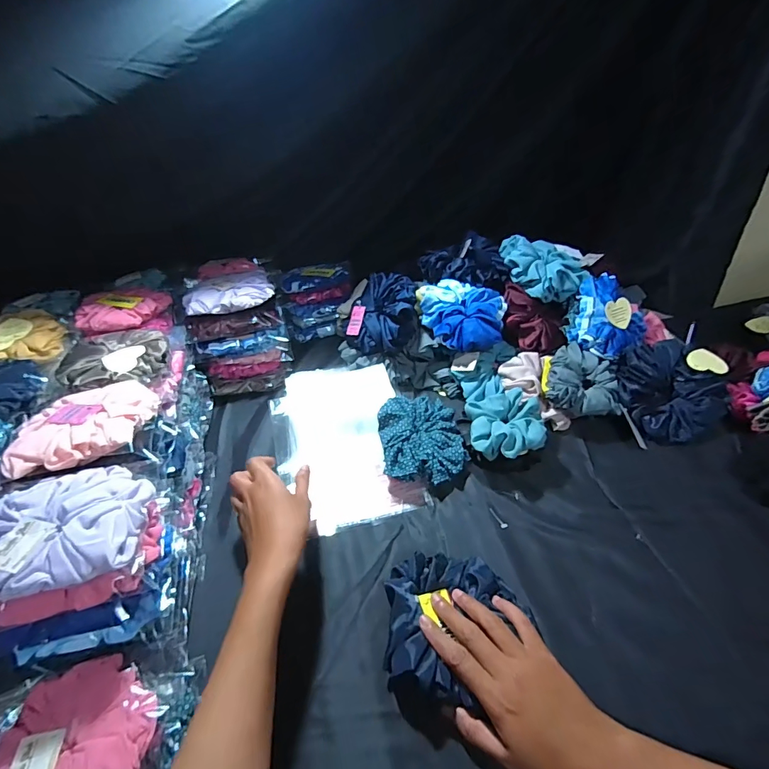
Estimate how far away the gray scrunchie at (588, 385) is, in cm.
56.5
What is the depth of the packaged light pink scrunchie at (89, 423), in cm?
42.2
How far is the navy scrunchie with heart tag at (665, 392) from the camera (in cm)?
56.5
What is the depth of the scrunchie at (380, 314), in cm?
64.5
